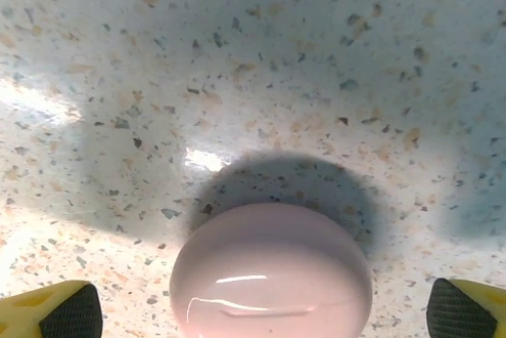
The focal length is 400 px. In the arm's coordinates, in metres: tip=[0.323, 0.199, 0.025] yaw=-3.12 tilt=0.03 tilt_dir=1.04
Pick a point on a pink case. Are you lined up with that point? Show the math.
Pink case: pixel (272, 285)
Spot straight below the gripper: (264, 299)
Gap right in the picture: about 0.002 m
Gap up in the picture: about 0.008 m
Picture right, in the arm's axes = (cos(yaw), sin(yaw)) = (cos(-3.12), sin(-3.12)) = (-1.000, -0.022)
Picture up, in the arm's axes = (-sin(yaw), cos(yaw)) = (0.022, -1.000)
Move = gap right * picture right + gap up * picture up = 0.002 * (-1.000, -0.022) + 0.008 * (0.022, -1.000) = (-0.002, -0.008) m
Goal = tip + move = (0.323, 0.199) + (-0.002, -0.008) = (0.321, 0.191) m
Length of the move = sqrt((-0.002)^2 + (-0.008)^2) = 0.008 m
Lined up (within 0.02 m)? 0.008 < 0.02, so yes
